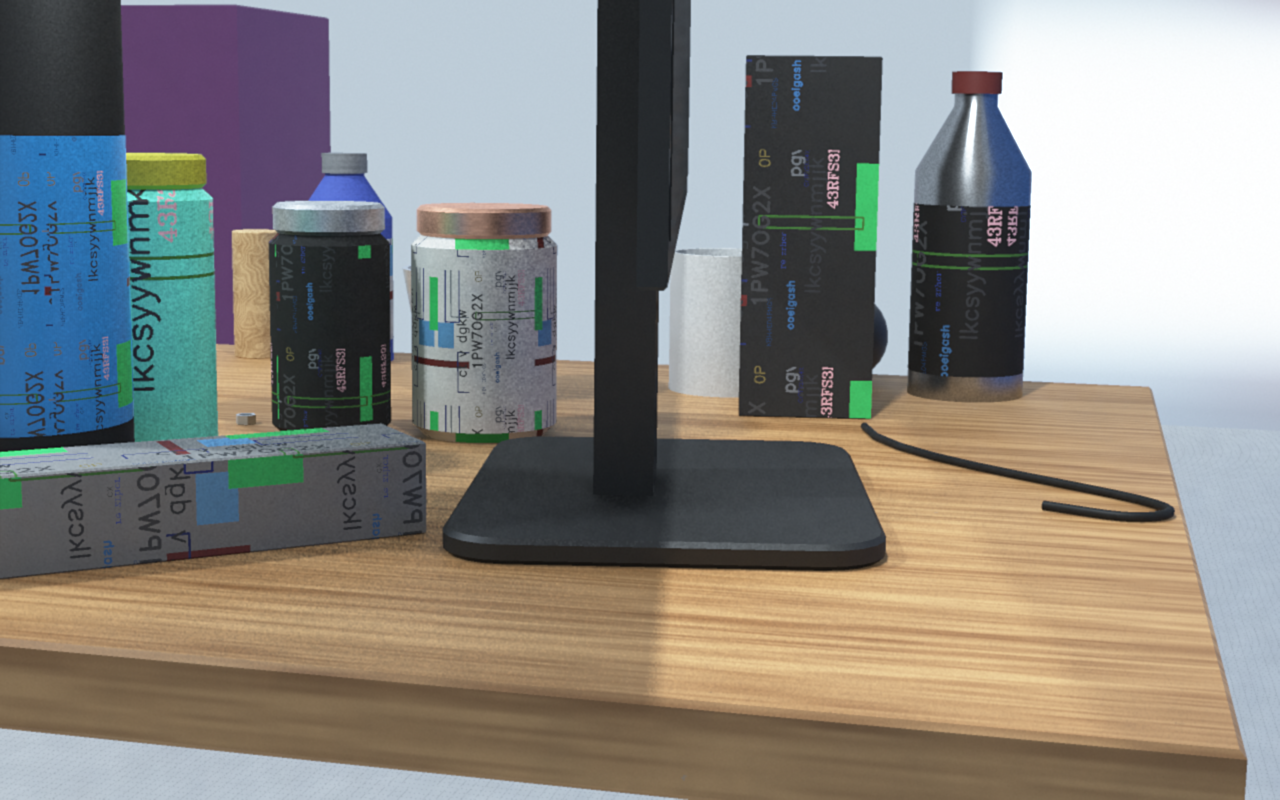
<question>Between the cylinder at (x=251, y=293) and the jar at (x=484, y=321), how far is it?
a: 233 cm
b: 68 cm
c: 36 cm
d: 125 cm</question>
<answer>c: 36 cm</answer>
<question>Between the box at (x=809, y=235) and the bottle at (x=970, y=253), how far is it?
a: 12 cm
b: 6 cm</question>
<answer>a: 12 cm</answer>
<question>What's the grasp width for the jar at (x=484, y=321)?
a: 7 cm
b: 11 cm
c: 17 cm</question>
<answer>a: 7 cm</answer>
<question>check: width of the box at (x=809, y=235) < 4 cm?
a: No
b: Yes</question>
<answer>a: No</answer>
